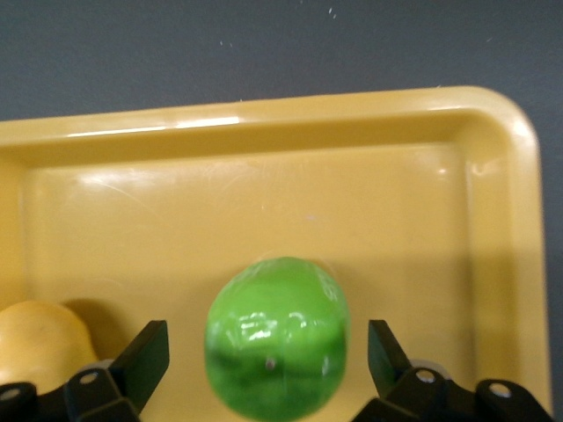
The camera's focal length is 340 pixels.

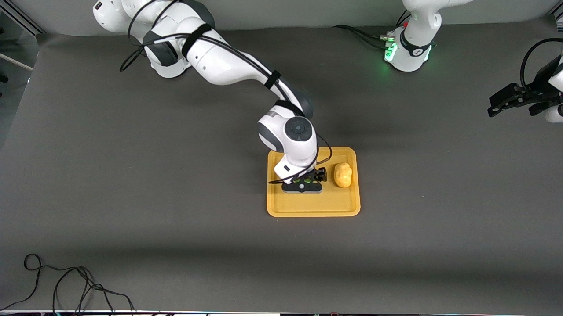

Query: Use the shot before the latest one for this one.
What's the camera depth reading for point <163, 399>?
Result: 213 mm
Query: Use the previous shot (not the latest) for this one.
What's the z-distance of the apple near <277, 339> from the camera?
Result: 138 mm
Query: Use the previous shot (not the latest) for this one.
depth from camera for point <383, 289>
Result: 204 mm
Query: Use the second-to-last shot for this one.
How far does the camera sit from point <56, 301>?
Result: 216 mm
